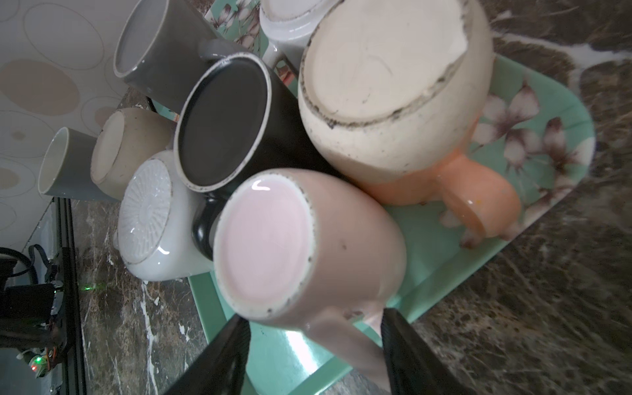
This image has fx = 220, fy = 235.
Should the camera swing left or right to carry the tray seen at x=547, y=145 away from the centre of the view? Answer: left
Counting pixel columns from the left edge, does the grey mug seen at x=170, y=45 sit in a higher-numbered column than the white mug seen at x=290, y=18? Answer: no
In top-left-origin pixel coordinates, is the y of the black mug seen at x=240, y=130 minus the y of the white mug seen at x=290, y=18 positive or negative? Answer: positive
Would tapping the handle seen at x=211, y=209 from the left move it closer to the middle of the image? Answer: yes
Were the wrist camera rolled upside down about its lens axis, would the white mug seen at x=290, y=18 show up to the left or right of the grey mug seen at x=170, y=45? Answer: left
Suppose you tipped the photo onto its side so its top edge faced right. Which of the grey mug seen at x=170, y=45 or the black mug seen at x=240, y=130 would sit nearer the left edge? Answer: the black mug
